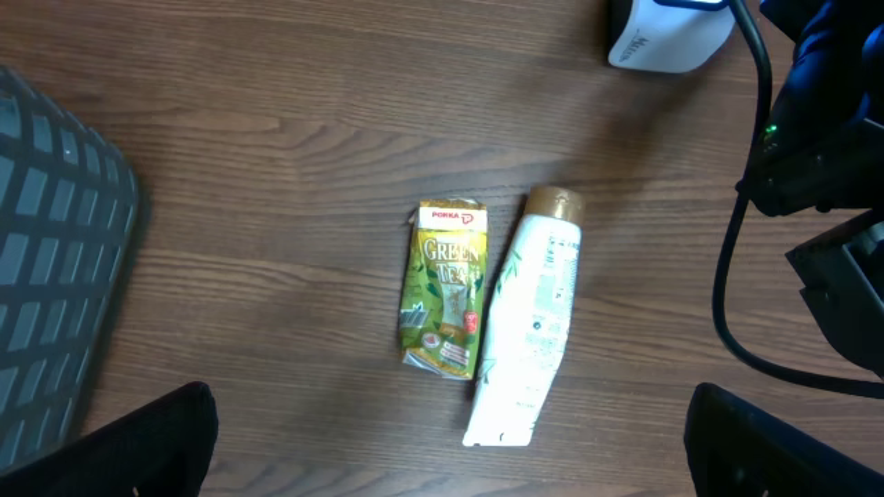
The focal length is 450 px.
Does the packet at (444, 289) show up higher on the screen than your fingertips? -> Yes
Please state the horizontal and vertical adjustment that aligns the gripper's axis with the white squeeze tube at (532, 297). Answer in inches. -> Right 2.7 inches / down 4.5 inches
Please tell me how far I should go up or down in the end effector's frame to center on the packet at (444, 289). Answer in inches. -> Down 4.1 inches
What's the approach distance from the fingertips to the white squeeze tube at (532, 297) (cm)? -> 22.8 centimetres
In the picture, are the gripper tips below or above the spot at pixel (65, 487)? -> Above
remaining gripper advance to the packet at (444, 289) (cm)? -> 22.1 centimetres
